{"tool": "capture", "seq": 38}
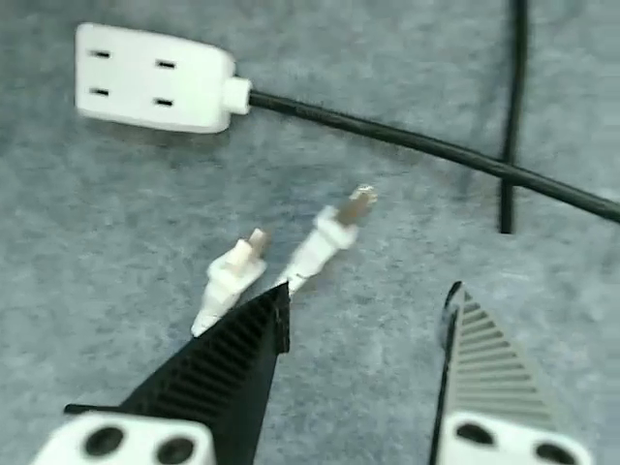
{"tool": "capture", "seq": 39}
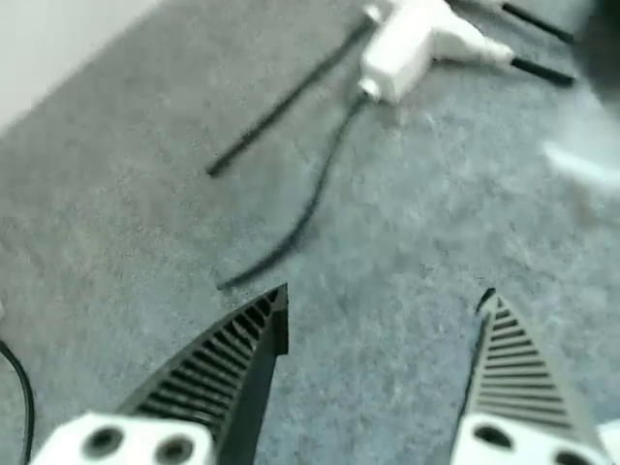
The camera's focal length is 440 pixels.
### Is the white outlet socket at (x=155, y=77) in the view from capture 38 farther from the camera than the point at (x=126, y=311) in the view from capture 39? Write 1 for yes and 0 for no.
0

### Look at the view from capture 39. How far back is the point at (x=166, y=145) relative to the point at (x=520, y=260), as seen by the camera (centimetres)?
10.2 centimeters.

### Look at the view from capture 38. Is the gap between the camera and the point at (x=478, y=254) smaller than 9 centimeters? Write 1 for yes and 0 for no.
0

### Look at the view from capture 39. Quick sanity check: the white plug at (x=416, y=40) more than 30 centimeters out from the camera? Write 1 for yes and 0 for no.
0

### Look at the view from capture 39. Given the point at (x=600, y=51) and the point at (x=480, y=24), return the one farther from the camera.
The point at (x=480, y=24).

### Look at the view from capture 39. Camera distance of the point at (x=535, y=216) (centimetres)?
18.0 centimeters.

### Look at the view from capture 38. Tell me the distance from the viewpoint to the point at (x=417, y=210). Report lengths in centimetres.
15.5 centimeters.

